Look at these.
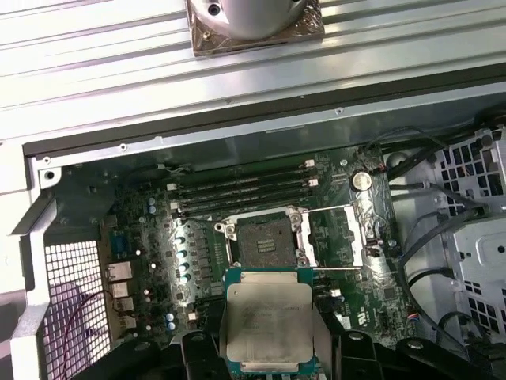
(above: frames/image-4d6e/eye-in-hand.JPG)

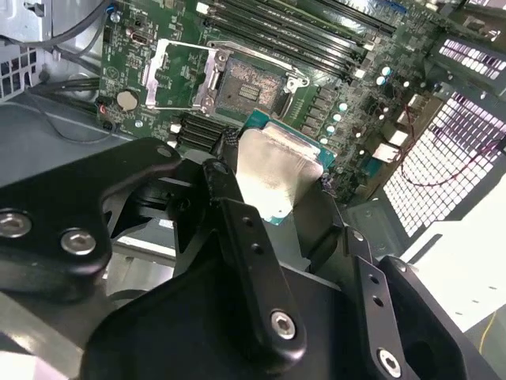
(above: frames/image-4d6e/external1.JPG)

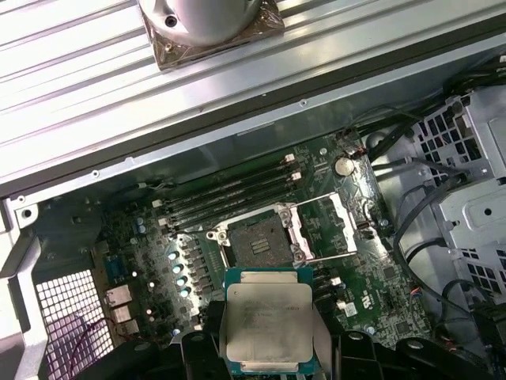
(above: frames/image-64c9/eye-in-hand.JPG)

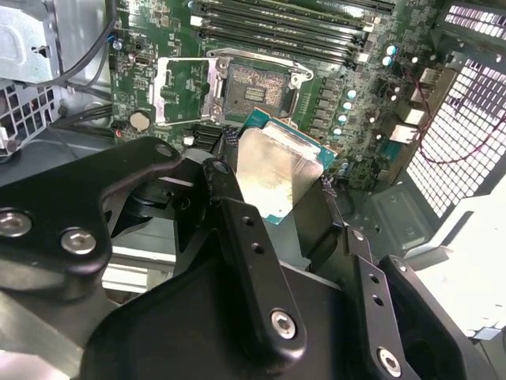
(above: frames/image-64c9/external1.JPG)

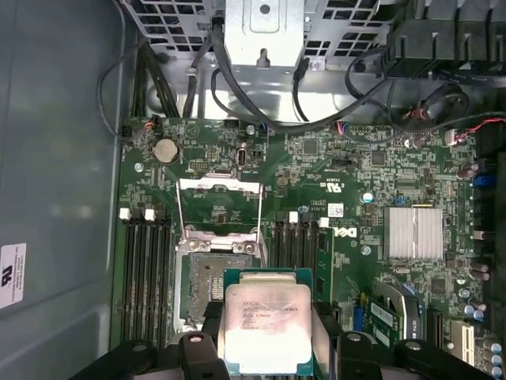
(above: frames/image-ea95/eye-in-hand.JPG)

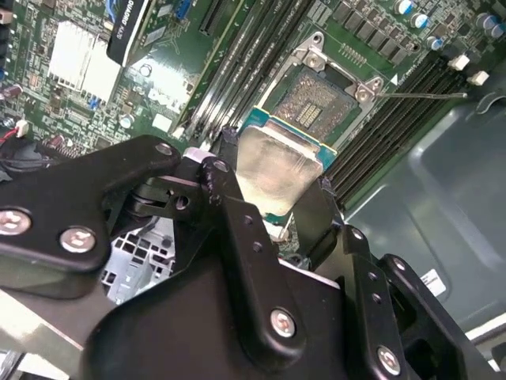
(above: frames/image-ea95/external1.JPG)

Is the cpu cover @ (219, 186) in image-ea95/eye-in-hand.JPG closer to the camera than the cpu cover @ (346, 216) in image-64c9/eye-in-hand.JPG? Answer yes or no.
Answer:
yes
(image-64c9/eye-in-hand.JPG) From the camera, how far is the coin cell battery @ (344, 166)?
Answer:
13.3 in
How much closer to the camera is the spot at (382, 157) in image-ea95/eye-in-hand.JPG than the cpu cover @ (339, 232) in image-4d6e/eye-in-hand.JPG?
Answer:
2.8 in
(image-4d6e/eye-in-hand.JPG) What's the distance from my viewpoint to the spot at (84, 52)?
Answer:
14.9 in
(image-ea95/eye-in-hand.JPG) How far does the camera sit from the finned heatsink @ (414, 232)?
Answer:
9.9 in
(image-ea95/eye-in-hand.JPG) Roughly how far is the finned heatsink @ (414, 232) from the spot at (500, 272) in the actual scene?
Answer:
2.7 in
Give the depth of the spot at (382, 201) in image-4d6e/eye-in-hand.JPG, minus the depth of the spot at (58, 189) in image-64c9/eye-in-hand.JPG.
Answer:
5.6 in
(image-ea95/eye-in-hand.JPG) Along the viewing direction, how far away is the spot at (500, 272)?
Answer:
9.5 in
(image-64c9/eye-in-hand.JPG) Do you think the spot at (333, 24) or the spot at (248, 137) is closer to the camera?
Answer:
the spot at (248, 137)
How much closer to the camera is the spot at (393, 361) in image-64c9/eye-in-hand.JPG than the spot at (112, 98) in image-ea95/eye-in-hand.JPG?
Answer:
5.9 in
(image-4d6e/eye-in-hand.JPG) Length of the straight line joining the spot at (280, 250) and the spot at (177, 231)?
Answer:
4.5 in
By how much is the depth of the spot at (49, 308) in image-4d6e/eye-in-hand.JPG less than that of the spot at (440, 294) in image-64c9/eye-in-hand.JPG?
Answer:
4.6 in
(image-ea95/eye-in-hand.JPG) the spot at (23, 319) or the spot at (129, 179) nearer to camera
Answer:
the spot at (23, 319)
